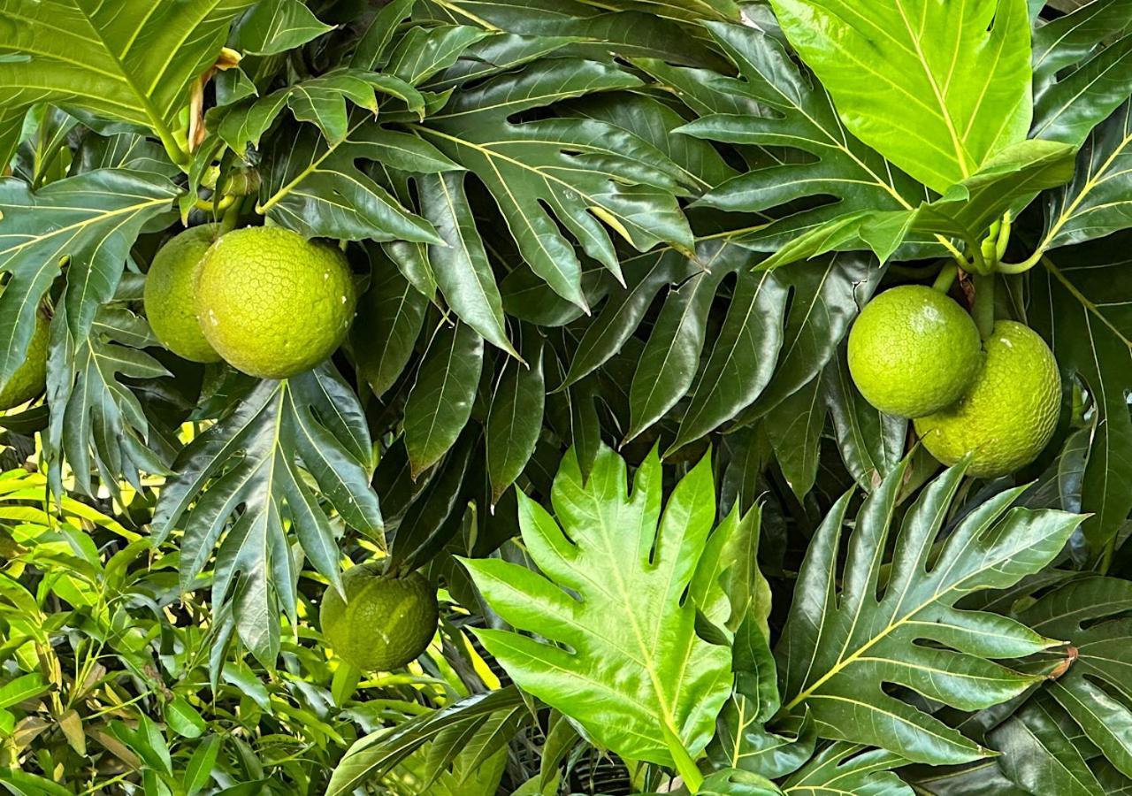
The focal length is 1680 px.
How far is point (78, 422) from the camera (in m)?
1.897
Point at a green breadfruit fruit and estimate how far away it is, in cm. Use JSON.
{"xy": [274, 300], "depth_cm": 154.4}
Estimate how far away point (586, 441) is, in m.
1.788
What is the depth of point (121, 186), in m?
1.643
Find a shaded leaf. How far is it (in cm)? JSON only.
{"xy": [910, 617], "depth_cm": 171.7}
